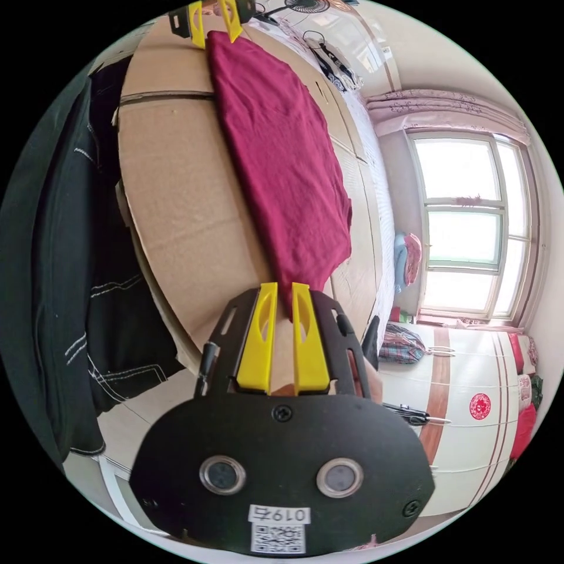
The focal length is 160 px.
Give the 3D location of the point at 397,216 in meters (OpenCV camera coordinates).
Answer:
(2.192, -1.295, 2.525)

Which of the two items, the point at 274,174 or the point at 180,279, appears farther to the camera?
the point at 274,174

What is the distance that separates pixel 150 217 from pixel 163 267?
0.184 feet

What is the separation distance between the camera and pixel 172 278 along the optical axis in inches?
6.28

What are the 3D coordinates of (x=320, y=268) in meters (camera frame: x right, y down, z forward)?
(0.081, -0.035, 0.337)

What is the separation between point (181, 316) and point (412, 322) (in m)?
4.283

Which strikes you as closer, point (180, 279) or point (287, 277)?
point (180, 279)

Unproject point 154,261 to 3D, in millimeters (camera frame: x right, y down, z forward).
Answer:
(-135, -24, 143)

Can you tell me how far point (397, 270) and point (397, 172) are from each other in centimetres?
183.3

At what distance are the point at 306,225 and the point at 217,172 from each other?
191mm

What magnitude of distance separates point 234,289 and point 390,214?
2.833 m

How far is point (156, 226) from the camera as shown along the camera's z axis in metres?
0.140

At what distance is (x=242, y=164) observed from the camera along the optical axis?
0.661 feet

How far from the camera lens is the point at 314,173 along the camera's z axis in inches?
12.65

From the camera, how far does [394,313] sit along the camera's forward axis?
3217 mm

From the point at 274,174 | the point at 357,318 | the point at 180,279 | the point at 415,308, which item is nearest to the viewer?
the point at 180,279

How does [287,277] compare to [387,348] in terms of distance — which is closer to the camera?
[287,277]

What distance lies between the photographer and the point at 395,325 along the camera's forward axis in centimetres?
285.9

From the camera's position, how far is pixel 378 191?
1.365m

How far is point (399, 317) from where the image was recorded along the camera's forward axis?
3.119 m

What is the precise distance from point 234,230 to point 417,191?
11.779ft

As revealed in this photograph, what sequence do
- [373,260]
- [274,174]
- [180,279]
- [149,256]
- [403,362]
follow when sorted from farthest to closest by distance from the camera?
1. [403,362]
2. [373,260]
3. [274,174]
4. [180,279]
5. [149,256]

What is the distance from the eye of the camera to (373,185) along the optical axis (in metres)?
1.026
